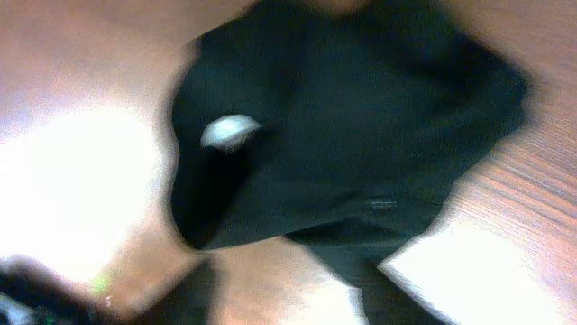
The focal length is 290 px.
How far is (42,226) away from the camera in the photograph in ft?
1.049

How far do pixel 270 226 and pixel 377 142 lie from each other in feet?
0.302

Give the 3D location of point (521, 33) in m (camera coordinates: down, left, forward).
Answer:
(-0.091, -0.169, 0.208)

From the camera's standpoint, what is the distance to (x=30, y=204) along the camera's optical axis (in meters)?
0.315

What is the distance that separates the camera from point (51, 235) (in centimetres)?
32.1

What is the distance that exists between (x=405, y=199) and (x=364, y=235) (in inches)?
1.46

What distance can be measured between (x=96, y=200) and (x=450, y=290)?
1.164ft

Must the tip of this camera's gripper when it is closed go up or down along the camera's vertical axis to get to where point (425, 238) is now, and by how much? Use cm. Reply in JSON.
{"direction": "down", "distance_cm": 3.3}

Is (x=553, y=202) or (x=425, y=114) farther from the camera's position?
(x=553, y=202)

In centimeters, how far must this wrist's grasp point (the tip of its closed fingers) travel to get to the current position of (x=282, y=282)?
21.0

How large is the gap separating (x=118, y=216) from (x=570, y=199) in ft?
1.323

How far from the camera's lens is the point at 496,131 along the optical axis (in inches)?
7.94

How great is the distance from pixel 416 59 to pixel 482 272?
193 mm

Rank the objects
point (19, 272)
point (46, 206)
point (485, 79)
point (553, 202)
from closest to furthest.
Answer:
point (485, 79) < point (553, 202) < point (46, 206) < point (19, 272)

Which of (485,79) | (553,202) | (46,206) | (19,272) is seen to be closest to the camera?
(485,79)

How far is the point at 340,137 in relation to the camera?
0.666 feet

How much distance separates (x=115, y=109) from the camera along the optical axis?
0.272 metres

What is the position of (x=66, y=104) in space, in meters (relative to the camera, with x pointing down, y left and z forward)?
(-0.055, 0.212, 0.279)

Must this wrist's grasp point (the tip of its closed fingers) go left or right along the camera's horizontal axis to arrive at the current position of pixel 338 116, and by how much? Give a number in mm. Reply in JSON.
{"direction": "right", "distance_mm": 37}

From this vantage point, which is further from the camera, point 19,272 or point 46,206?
point 19,272

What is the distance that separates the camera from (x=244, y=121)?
0.215 meters

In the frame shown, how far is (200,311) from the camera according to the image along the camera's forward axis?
3.08 inches

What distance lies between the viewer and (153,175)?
0.925 feet

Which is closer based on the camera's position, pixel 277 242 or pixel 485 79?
pixel 485 79

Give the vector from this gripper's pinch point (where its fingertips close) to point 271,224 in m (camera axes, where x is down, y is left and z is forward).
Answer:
(0.007, 0.009, 0.099)

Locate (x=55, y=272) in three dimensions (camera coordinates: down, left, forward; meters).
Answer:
(0.127, 0.265, 0.333)

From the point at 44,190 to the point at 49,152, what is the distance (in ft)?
0.145
